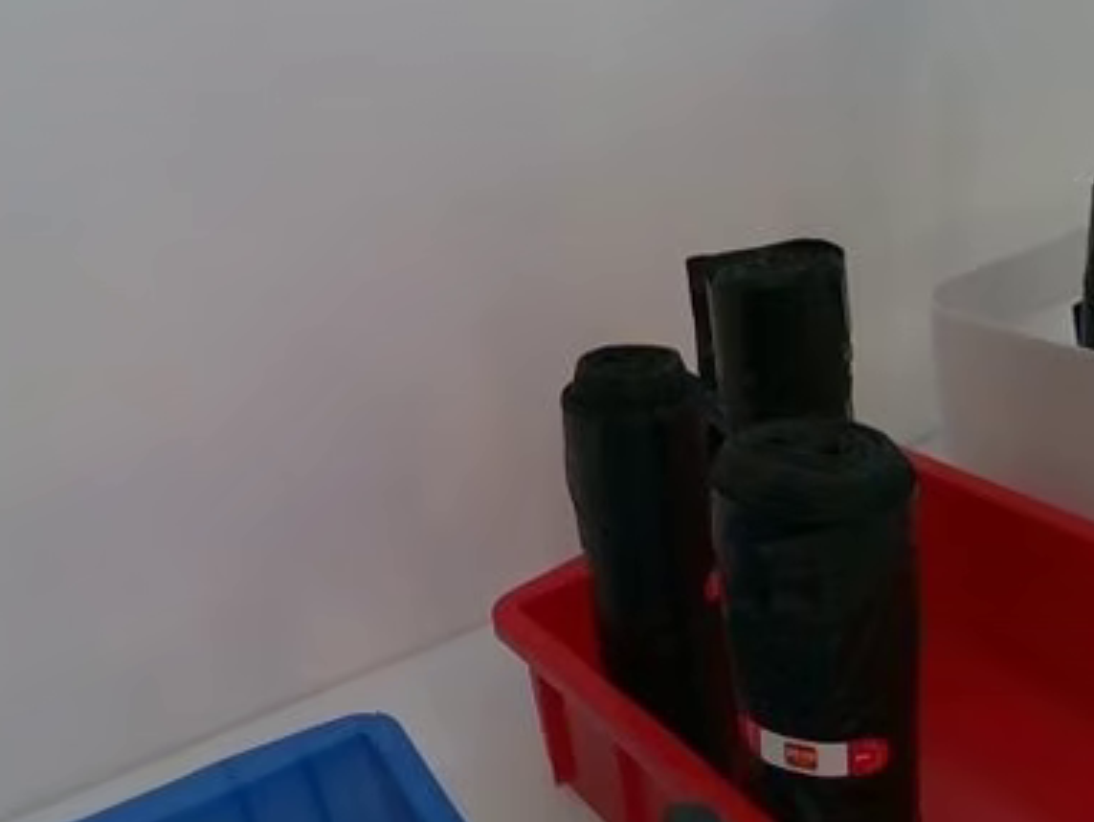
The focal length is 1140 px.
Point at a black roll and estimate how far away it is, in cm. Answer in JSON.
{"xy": [814, 495], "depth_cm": 23.5}
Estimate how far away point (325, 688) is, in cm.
49.4
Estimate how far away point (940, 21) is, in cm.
49.3
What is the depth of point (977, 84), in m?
0.512
